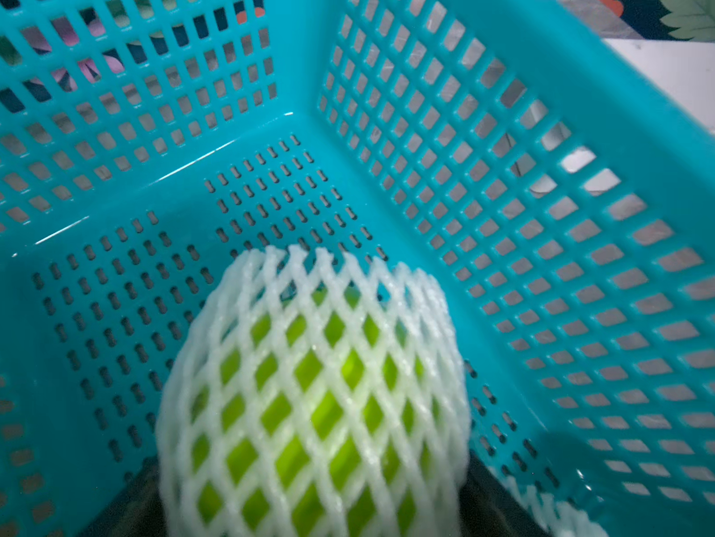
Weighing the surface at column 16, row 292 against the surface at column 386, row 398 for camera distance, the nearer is the surface at column 386, row 398.
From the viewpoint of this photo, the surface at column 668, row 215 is one hundred five millimetres away.
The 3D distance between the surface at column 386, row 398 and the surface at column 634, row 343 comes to one hundred sixty-one millimetres.
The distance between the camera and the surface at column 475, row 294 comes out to one hundred eighty-one millimetres.
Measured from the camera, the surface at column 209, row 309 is sixty-nine millimetres away.
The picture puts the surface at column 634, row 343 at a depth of one hundred sixty-two millimetres.
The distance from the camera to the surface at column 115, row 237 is one hundred forty-nine millimetres.
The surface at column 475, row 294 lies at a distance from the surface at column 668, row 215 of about eighty-six millimetres.
